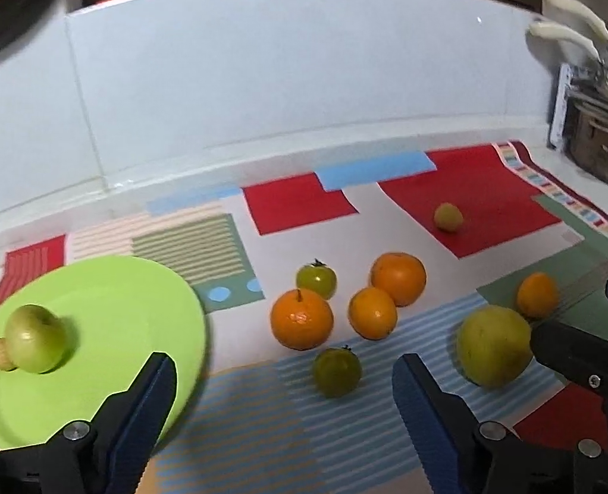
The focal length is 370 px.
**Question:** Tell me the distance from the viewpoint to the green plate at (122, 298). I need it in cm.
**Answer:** approx. 26.9 centimeters

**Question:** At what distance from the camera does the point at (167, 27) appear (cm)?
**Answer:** approx. 30.3 centimeters

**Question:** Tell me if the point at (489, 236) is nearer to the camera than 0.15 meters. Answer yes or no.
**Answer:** no

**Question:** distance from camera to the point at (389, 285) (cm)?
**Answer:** approx. 24.9 centimeters

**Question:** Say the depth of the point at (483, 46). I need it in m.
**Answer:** approx. 0.436 meters

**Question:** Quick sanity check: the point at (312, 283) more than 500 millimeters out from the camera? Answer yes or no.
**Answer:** no

